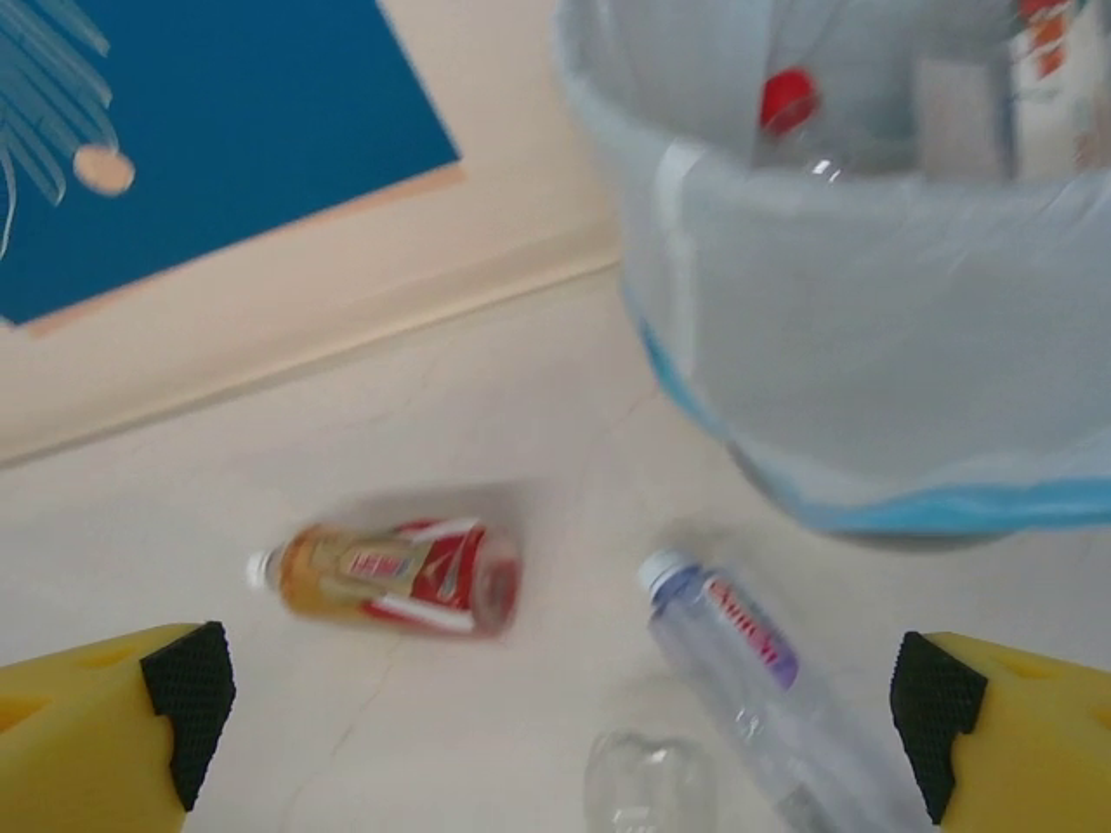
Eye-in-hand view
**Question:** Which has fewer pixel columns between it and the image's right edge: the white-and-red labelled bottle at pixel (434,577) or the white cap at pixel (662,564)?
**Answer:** the white cap

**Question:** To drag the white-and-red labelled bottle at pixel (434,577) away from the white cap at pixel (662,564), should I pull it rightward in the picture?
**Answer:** no

